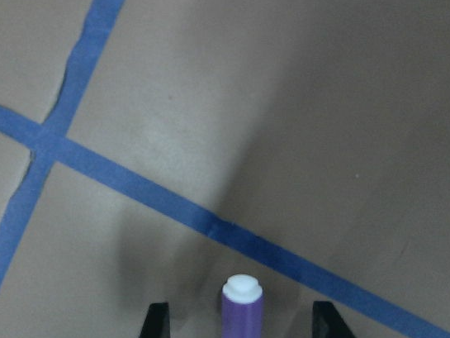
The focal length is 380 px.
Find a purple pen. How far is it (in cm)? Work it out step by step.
Pixel: (242, 290)
Edges: (222, 327), (260, 328)
Apparent size = √((260 - 222)² + (328 - 327)²) = 38 px
True size ≈ 1.5 cm
Depth = focal length · true size / apparent size = 380 · 1.5 / 38 = 15.0 cm
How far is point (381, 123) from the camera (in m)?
0.141
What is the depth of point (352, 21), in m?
0.133
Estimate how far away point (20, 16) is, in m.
0.135
